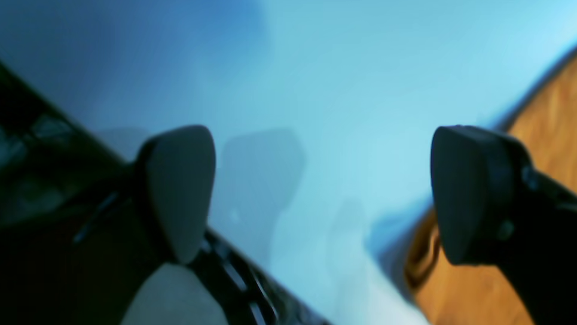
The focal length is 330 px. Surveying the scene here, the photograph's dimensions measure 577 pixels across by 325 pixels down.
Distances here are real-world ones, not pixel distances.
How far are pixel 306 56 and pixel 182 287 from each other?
14.3 centimetres

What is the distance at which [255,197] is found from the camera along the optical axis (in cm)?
18.7

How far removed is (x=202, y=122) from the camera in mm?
183

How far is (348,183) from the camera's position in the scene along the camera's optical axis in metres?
0.193

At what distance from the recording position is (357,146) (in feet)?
0.635

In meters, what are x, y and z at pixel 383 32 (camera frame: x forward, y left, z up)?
(0.194, -0.058, 0.080)

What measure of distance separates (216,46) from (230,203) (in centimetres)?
8.6

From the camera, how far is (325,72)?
190mm

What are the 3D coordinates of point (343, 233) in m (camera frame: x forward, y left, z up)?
(0.193, -0.033, -0.043)

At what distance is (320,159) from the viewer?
0.627 ft

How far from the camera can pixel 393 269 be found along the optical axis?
0.195 m

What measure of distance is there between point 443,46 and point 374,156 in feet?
0.278

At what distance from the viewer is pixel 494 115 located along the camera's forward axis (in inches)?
8.00

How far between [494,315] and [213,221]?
188mm

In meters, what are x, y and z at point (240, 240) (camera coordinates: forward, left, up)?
(0.186, 0.026, -0.044)

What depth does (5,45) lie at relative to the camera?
0.173 meters

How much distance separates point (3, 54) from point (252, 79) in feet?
0.383

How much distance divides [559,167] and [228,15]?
24.1 centimetres
